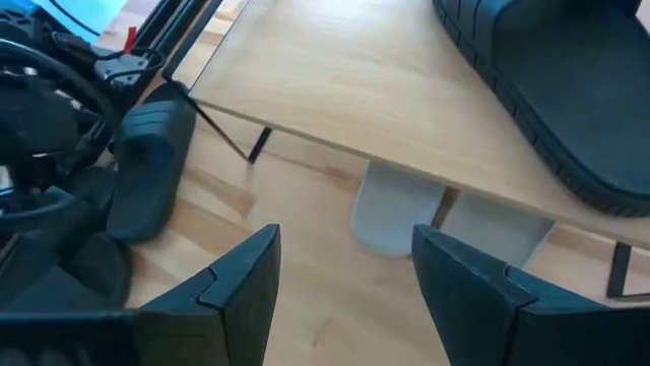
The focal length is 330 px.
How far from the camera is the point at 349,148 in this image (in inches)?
9.92

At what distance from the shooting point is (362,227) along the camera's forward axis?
0.368 m

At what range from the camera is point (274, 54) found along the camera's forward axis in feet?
1.002

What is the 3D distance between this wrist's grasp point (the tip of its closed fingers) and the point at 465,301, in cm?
4.0

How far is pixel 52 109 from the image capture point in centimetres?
27.2

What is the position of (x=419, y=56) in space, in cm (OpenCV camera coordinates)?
(7.8, -10.1, 26.9)

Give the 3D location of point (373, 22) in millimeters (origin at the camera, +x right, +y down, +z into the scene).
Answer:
(44, -141, 294)

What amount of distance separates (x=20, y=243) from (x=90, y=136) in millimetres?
168

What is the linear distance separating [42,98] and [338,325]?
336mm

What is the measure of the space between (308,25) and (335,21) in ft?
0.086

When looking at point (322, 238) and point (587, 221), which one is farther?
point (322, 238)

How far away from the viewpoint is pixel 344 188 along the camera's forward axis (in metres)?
0.405

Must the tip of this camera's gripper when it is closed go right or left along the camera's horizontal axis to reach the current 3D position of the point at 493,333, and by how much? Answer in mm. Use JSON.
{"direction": "right", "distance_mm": 24}

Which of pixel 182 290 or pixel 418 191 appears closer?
pixel 182 290

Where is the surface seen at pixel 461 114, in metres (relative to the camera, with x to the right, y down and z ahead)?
(0.100, -0.049, 0.241)

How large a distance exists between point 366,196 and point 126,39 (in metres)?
0.537

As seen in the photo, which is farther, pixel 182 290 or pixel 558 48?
pixel 558 48

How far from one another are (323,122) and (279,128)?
0.039 meters

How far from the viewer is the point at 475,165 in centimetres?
22.4

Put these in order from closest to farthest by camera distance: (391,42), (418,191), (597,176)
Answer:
1. (597,176)
2. (391,42)
3. (418,191)

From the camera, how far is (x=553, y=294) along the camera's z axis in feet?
0.214

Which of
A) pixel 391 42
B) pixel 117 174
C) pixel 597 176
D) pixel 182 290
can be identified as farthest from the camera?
pixel 117 174

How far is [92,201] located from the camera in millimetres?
449

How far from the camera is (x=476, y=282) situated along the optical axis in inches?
2.87

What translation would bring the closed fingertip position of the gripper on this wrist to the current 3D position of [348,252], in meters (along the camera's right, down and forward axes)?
(0.017, 0.061, 0.265)

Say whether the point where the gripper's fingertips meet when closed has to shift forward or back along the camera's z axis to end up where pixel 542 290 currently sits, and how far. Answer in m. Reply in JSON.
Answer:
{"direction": "back", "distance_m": 0.042}

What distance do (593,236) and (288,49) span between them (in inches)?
13.87
